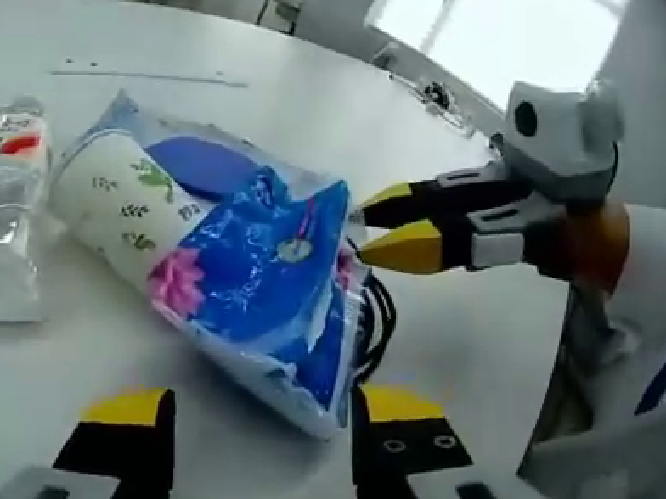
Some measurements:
which is deeper the blue flowered packet at x=262, y=297 or the thin pale strip at x=152, y=77 thin pale strip
Is the camera more than 200 mm away from the white leaf-printed pack at x=109, y=196? Answer yes or no. No.
Range to the spot at pixel x=158, y=204? Report lengths in mm. 151
How much distance separates the camera from the spot at pixel x=206, y=345? Report lengths in mm. 123
Need depth of the spot at pixel x=106, y=246 from the camera. Report lengths in mm. 145
the spot at pixel x=513, y=155 or the spot at pixel x=225, y=107 nearer to camera spot at pixel x=513, y=155
